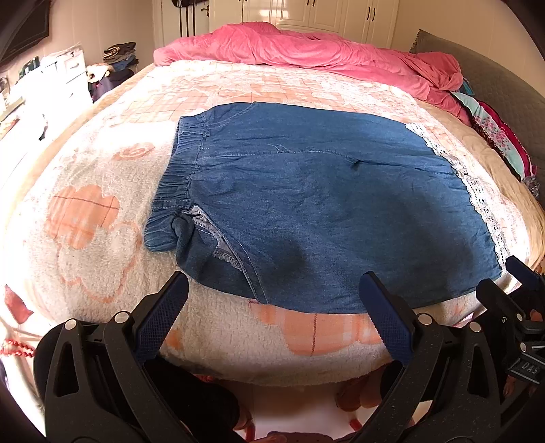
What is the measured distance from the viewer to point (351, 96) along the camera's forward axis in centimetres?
46.0

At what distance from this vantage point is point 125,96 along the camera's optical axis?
1.370 feet

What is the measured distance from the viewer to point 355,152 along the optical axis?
0.834 ft

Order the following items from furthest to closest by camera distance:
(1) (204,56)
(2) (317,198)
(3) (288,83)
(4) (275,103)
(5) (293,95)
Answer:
1. (1) (204,56)
2. (3) (288,83)
3. (5) (293,95)
4. (4) (275,103)
5. (2) (317,198)

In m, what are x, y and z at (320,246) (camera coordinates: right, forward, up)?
(0.038, 0.165, -0.023)

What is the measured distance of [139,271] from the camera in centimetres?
15.0

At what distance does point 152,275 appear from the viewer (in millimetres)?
151

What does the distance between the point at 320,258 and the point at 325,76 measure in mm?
686

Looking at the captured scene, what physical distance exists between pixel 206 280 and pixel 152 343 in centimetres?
7.8

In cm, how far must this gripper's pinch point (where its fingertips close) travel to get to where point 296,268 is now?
2.8

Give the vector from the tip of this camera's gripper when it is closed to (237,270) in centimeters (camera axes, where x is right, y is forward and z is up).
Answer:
(-2.6, 1.7, -0.3)

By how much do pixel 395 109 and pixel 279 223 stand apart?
0.55 m

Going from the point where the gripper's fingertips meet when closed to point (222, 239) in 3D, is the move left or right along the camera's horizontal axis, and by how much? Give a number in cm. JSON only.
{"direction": "left", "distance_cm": 3.7}

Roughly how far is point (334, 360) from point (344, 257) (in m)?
0.09

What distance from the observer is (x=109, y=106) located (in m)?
0.37

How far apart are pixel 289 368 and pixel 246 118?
1.017ft

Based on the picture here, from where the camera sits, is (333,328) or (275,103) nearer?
(333,328)

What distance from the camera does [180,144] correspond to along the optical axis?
0.767ft

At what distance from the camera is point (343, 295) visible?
0.492 ft

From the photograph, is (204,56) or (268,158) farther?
(204,56)

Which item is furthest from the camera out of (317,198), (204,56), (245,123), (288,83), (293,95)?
(204,56)

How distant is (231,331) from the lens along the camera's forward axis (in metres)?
0.14

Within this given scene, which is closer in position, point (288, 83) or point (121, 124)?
point (121, 124)

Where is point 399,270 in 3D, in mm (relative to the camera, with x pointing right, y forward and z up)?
(114, 162, -48)

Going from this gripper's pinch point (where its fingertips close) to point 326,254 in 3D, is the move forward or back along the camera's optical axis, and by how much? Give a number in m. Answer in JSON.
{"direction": "forward", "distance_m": 0.032}

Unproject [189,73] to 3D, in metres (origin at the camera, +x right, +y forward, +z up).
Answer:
(-0.269, 0.522, 0.464)

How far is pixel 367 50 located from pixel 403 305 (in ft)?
3.49
